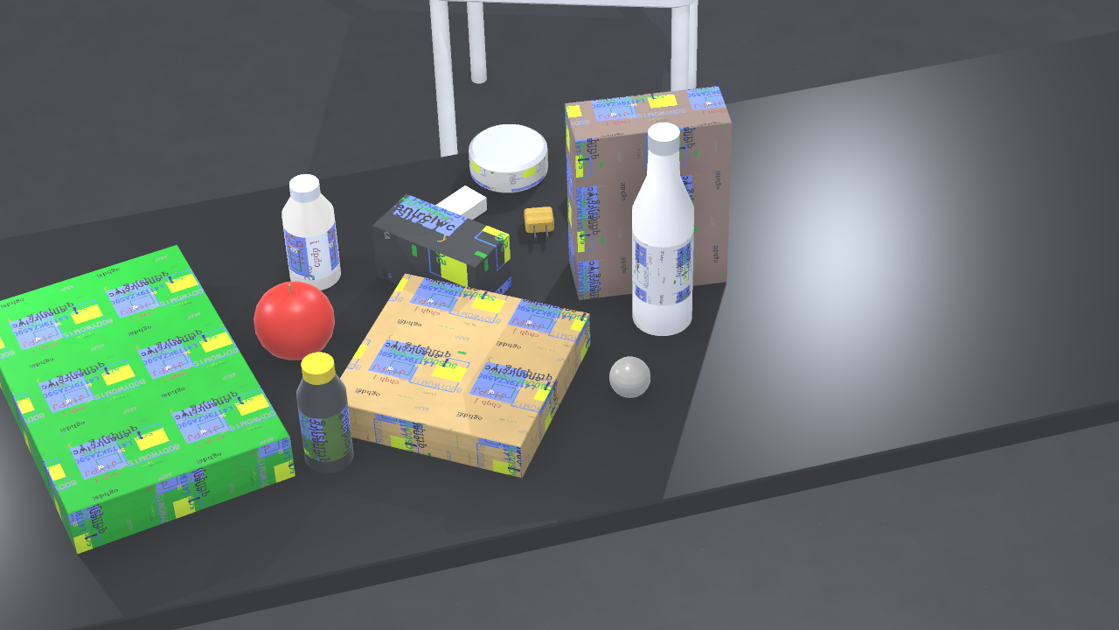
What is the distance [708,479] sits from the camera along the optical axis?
6.938 feet

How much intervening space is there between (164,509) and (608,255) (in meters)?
0.51

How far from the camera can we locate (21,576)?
80.49 inches

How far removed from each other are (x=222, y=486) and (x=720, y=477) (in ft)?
1.51

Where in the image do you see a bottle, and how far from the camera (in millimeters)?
[323, 416], 2084 millimeters

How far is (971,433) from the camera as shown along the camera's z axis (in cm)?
215.4

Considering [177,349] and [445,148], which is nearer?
[177,349]

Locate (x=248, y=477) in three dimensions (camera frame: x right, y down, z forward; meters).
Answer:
(-0.288, 0.150, 2.103)

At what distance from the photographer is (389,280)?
2.33m

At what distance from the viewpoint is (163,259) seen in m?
2.29

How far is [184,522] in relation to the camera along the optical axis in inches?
82.25

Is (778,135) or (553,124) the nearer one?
(778,135)

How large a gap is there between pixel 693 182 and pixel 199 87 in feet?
6.79

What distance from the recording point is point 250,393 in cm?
214.0

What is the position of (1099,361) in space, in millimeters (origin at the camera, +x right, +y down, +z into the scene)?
(528, 46, 2223)

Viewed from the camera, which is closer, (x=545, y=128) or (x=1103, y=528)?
(x=1103, y=528)

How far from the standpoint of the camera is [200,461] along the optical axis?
207.3 centimetres

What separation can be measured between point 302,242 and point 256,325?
11.2cm
